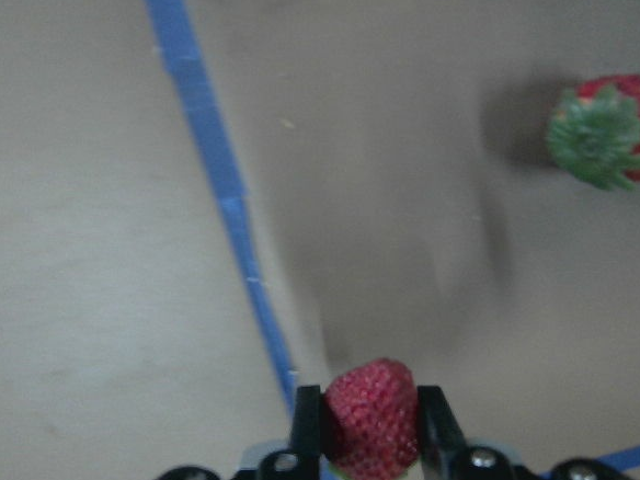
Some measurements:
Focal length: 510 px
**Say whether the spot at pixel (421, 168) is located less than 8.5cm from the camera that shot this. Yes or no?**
No.

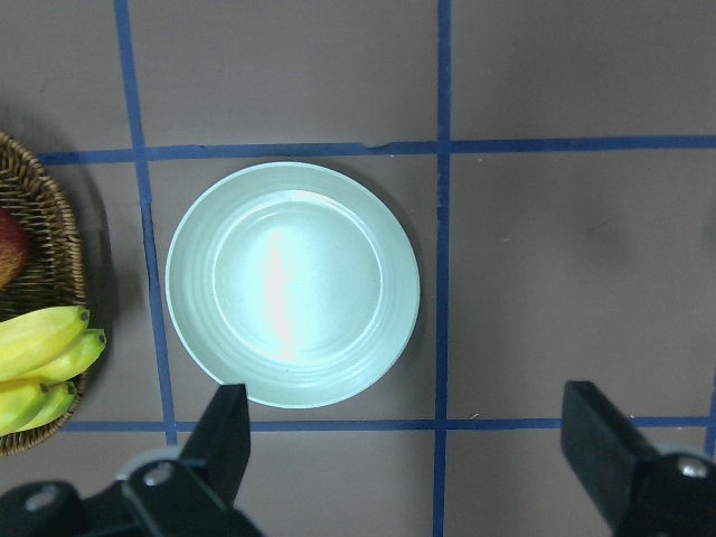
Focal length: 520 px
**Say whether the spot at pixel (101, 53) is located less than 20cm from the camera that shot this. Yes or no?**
No.

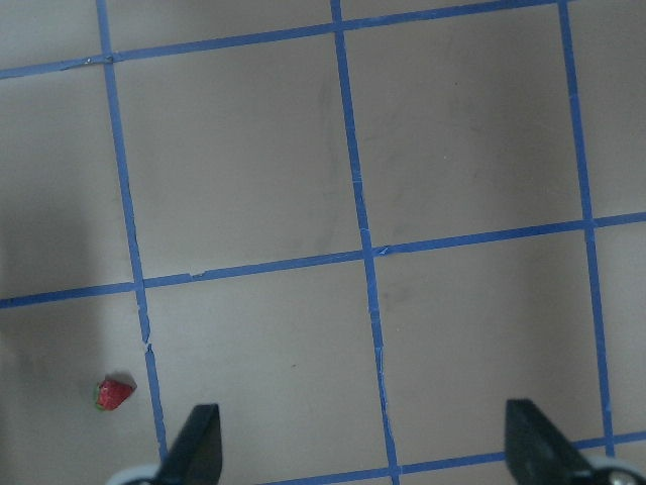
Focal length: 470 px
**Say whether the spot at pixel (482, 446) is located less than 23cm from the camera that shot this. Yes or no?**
No.

